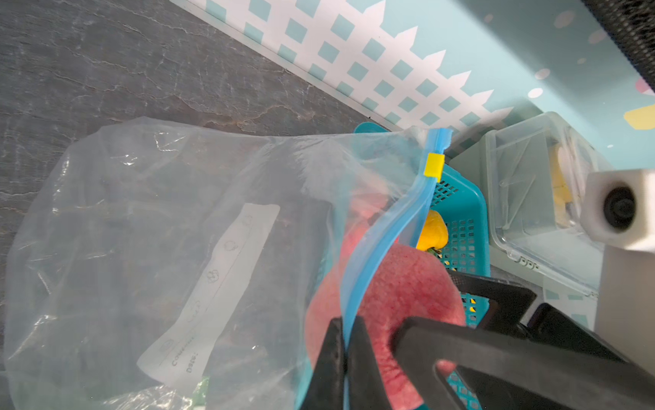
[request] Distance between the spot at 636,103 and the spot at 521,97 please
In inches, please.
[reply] 7.3 inches.
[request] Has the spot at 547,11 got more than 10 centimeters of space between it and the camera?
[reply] Yes.
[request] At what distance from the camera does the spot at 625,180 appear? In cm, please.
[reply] 9.9 centimeters.
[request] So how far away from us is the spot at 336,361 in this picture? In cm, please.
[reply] 7.6 centimeters.
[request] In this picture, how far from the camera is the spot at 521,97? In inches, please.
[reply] 16.9 inches.
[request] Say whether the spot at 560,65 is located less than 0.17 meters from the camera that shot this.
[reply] No.
